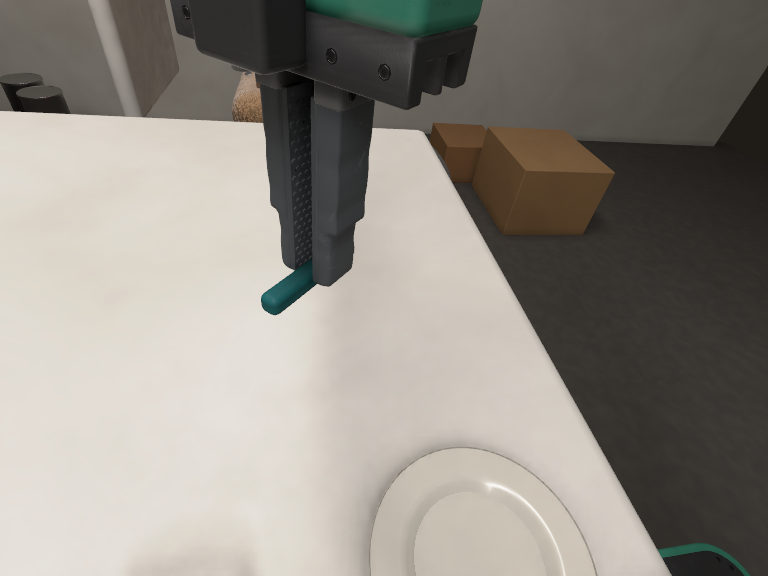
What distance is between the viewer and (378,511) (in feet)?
0.908

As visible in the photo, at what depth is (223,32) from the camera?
0.404 feet

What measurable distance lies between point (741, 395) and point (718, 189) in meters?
1.927

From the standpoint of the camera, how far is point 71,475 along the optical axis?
0.286 meters

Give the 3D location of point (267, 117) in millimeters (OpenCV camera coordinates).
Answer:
(-51, -75, 176)

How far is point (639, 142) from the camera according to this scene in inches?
126.17

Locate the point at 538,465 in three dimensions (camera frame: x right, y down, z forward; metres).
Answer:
(0.126, 0.144, 0.328)

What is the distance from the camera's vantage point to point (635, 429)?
1265mm

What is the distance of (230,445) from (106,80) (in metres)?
2.884

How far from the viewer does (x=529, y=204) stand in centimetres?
190.1

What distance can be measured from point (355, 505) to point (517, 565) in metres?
0.116

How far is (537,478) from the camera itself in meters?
0.305

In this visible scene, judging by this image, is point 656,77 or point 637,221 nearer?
point 637,221

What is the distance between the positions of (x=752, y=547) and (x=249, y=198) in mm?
1473

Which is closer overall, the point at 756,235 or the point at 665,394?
the point at 665,394

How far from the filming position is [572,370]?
1415mm

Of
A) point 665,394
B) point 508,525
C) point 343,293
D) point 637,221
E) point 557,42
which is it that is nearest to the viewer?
point 508,525

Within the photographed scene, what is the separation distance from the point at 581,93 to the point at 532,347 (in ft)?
10.157

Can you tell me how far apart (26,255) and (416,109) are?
2674 millimetres

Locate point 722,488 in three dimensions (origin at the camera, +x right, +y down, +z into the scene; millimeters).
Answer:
(968, 573, 1152)

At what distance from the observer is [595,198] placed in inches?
76.26

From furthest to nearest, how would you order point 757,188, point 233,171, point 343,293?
point 757,188 > point 233,171 > point 343,293

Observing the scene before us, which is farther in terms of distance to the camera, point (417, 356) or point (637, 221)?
point (637, 221)
